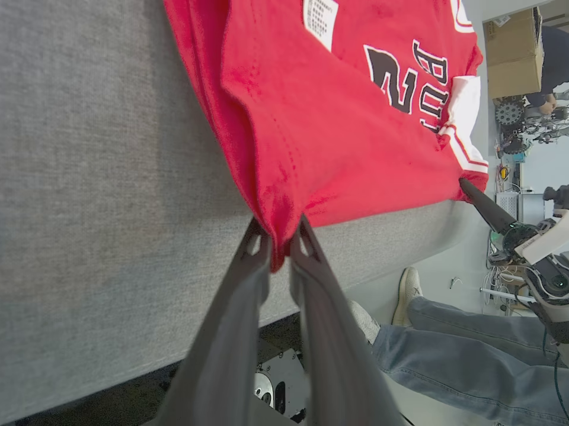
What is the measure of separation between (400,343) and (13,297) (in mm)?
859

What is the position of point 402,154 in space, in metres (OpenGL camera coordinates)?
(0.093, 0.046, -0.232)

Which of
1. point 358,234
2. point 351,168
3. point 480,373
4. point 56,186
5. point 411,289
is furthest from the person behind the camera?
point 411,289

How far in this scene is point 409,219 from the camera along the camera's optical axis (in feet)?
0.966

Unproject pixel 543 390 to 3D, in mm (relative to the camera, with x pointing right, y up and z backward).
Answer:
(523, -361, -586)

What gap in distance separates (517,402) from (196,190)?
811 mm

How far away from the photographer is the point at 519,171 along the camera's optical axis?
2.741m

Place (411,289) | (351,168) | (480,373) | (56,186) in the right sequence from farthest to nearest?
(411,289) > (480,373) > (351,168) > (56,186)

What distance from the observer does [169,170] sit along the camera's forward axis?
0.111m

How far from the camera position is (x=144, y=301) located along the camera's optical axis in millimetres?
117

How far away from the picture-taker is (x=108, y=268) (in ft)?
0.339

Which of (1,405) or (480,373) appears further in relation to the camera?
(480,373)

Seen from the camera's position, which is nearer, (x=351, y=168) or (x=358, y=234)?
(x=351, y=168)

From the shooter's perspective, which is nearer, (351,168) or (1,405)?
(1,405)

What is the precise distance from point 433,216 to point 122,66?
34.8cm

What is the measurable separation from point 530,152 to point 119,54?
137.16 inches

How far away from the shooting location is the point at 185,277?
12.8 centimetres

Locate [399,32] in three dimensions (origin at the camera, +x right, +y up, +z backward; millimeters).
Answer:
(91, 142, -224)

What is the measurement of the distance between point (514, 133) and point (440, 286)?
1.778 m

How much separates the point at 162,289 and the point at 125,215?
37mm

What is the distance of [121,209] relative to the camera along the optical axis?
102 millimetres

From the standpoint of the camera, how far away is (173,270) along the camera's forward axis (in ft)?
0.403

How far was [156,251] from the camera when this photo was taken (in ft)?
0.377
